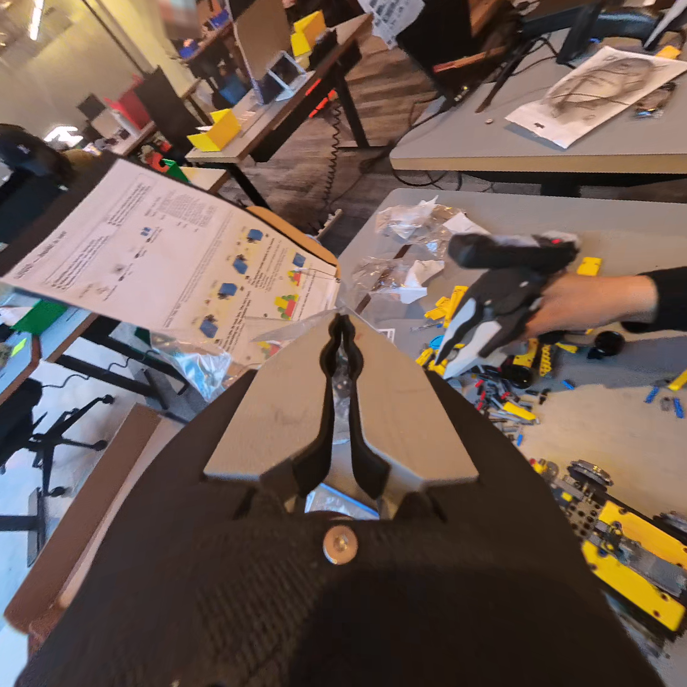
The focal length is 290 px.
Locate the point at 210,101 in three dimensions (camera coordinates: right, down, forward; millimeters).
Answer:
(-2249, -4084, 4863)

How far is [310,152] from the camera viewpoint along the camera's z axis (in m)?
2.787

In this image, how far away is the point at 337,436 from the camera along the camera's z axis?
1.704ft

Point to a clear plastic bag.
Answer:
(193, 366)

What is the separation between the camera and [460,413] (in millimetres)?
80

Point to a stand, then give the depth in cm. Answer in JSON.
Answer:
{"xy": [167, 256], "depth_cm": 46.6}

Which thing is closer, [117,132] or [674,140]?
[674,140]

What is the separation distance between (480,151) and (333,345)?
0.706 m

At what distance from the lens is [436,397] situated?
0.085 meters

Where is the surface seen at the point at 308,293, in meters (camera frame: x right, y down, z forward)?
(-0.071, -0.100, 0.580)

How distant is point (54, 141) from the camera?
2.855 m

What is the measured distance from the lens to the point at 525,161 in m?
0.552

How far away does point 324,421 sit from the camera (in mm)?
77

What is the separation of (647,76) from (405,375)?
31.08 inches

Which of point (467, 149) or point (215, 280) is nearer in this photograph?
point (215, 280)

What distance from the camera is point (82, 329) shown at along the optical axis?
131.1cm

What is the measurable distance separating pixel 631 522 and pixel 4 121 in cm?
620.9

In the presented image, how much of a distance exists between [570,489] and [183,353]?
1.702 ft

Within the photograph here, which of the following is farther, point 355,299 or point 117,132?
point 117,132
